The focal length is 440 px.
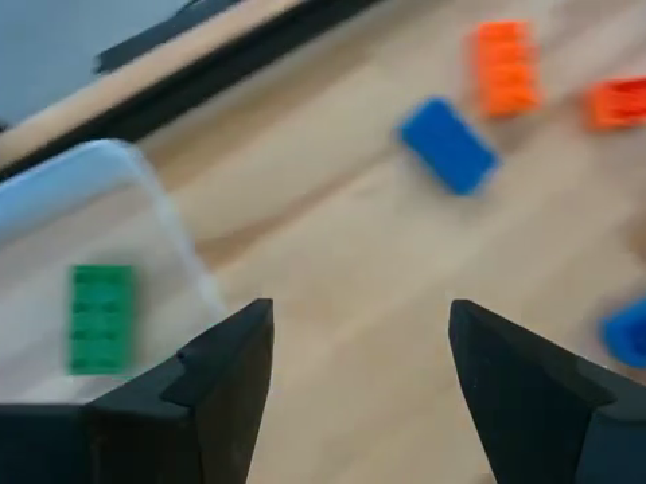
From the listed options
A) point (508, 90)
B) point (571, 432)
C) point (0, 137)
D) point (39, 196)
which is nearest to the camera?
point (571, 432)

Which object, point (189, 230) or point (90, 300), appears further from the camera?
point (189, 230)

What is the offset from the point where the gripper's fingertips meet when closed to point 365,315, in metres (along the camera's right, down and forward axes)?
(0.017, 0.030, 0.187)

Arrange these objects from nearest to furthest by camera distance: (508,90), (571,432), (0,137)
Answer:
(571,432) < (0,137) < (508,90)

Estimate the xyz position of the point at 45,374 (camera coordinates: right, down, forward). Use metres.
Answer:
(-0.170, 0.081, 0.266)

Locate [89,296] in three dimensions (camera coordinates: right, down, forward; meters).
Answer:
(-0.134, 0.031, 0.251)

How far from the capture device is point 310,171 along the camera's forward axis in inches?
11.58

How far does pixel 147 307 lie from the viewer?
0.907 ft

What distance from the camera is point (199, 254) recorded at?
0.282 meters

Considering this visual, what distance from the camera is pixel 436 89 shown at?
30.9 cm

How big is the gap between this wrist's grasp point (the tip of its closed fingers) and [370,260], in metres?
0.190

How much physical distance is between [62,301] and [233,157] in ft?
0.454

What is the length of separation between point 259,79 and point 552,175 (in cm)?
22.3

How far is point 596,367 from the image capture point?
71 millimetres

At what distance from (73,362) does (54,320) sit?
3.8 cm

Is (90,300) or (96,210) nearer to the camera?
(90,300)

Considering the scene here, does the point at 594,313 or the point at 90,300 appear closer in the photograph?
the point at 90,300

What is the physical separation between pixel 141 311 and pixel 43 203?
0.085 metres

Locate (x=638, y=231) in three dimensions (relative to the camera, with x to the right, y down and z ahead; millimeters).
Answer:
(244, -8, 330)

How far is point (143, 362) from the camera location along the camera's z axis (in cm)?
27.5

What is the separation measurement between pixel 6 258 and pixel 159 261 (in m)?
0.089

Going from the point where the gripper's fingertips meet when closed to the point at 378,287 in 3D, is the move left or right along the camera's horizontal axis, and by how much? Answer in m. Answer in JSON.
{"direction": "right", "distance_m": 0.026}

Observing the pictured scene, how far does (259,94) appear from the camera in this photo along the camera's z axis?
29.1 centimetres

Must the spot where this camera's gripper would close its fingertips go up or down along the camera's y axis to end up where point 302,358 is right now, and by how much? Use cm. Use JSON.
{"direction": "down", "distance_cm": 5.7}

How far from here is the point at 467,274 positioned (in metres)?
0.308

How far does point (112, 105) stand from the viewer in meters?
0.265

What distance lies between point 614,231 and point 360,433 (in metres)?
0.243
